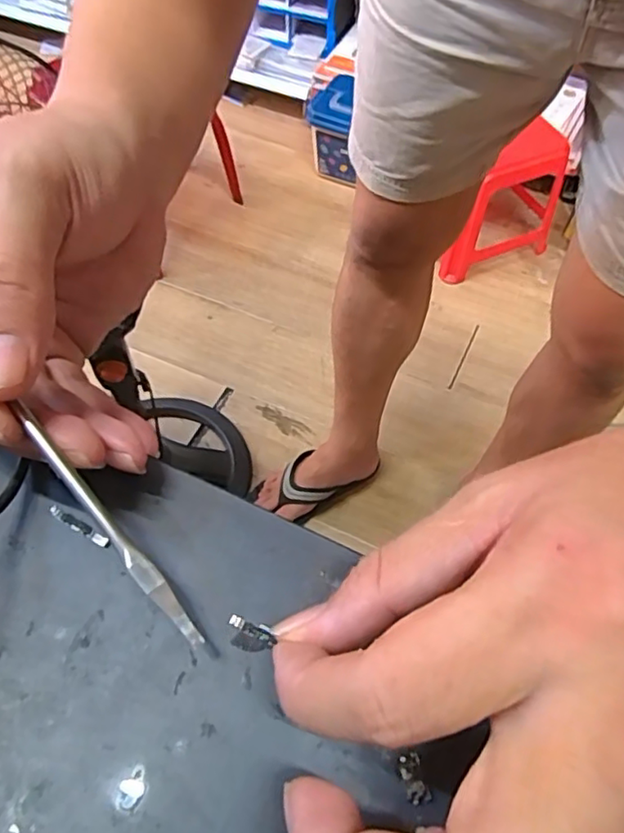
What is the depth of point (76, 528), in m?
0.193
